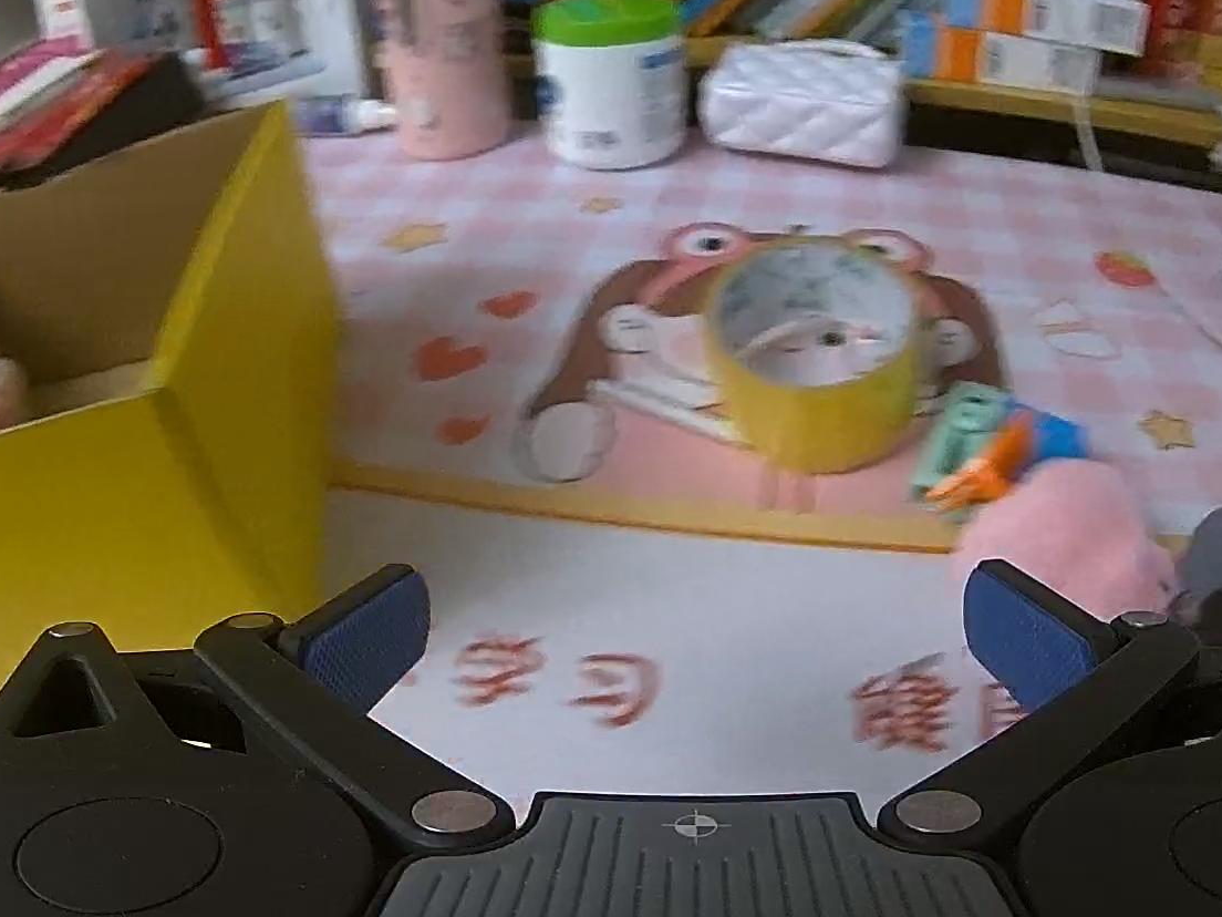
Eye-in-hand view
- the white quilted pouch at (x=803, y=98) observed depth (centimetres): 50.0
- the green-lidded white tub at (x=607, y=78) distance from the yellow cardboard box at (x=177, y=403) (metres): 0.376
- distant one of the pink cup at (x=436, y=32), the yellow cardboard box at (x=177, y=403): pink cup
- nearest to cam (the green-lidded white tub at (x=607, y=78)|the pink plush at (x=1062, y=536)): pink plush
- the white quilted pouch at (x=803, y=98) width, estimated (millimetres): 132
